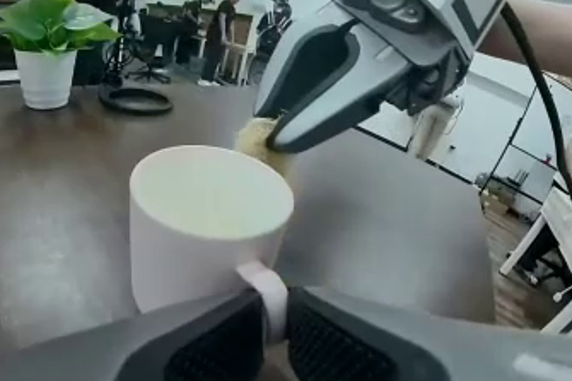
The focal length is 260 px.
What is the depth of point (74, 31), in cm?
31.8
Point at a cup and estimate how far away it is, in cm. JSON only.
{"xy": [210, 228], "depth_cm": 9.5}
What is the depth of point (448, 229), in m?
0.334
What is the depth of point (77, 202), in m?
0.205
